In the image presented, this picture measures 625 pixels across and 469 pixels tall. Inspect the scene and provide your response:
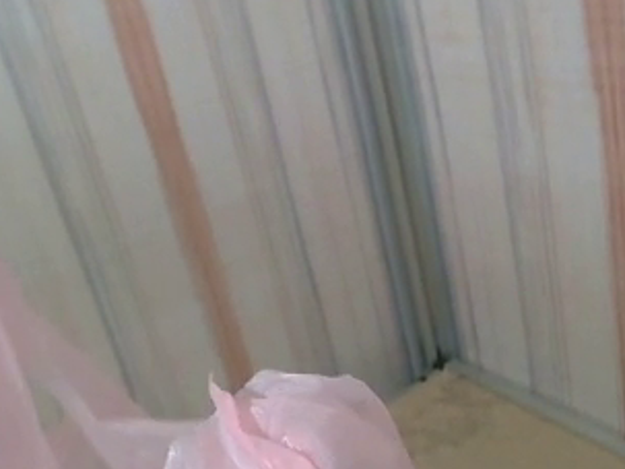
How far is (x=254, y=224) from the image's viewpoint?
0.884 m

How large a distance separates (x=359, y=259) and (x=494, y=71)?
0.933 ft

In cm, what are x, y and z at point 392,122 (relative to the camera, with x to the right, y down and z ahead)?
(9.1, -12.6, 92.4)

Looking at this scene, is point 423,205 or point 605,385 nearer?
point 605,385

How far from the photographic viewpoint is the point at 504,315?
91.7cm

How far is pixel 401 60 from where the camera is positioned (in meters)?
0.900

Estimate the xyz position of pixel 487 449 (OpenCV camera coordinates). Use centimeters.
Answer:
(18.0, 22.0, 82.7)

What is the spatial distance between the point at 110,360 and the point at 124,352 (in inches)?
0.66

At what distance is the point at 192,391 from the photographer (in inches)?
34.92

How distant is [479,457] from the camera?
0.817 meters

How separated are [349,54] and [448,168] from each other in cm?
16.6

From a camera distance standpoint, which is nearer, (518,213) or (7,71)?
(7,71)

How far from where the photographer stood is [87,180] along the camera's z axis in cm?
78.1

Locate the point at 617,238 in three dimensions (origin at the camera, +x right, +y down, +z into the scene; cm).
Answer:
(27.7, 0.4, 73.5)

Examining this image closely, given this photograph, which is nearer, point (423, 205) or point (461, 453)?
point (461, 453)

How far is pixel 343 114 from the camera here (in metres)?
0.915

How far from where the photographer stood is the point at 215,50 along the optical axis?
2.696 feet

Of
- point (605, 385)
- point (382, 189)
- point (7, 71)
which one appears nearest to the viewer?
point (7, 71)

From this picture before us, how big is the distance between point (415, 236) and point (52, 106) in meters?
0.443

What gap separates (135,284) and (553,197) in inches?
16.70

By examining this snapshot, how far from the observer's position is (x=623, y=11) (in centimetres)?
64.3

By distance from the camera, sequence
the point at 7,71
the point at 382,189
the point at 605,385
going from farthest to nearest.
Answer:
the point at 382,189 → the point at 605,385 → the point at 7,71

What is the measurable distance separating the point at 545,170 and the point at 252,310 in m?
0.349
